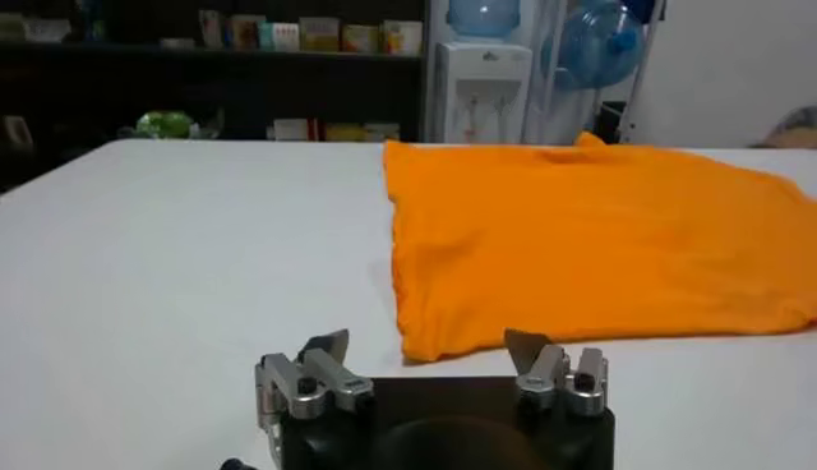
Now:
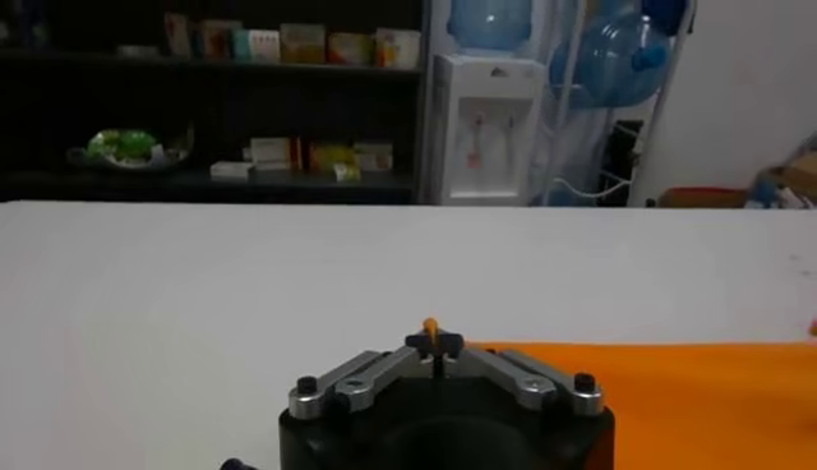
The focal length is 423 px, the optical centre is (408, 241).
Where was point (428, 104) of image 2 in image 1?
[430, 87]
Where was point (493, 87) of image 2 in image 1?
[485, 70]
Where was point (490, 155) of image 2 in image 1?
[485, 131]
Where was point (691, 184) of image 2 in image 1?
hidden
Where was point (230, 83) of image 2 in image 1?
[255, 71]
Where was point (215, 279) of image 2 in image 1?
[272, 177]
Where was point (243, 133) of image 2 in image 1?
[266, 115]
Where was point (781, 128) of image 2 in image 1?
[760, 108]
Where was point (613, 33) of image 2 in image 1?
[592, 20]
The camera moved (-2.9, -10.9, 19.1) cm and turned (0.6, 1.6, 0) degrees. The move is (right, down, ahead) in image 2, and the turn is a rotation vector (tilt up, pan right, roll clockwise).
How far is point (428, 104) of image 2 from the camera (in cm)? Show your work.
Match in image 1: (430, 87)
Lens distortion: small
Without the rotation = (430, 87) rotated by (-0.6, -1.6, 0) degrees = (418, 92)
Parallax in y = 92 - 104 = -12 px
Pixels from centre = 92 - 241 = -149 px
Depth = (focal length · move down - pixels from centre · move ahead) / parallax = (423 · (-10.9) - (-149) · 19.1) / (-12) = (-4610.7 - (-2845.9)) / (-12) = -1764.8 / (-12) = 147.1 cm
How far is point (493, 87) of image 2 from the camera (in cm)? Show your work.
Match in image 1: (485, 70)
Lens distortion: small
Without the rotation = (485, 70) rotated by (-0.6, -1.6, 0) degrees = (473, 76)
Parallax in x = 473 - 493 = -20 px
Pixels from centre = 473 - 408 = 65 px
Depth = (focal length · move right - pixels from centre · move ahead) / parallax = (423 · (-2.9) - 65 · 19.1) / (-20) = (-1226.7 - 1241.5) / (-20) = -2468.2 / (-20) = 123.4 cm
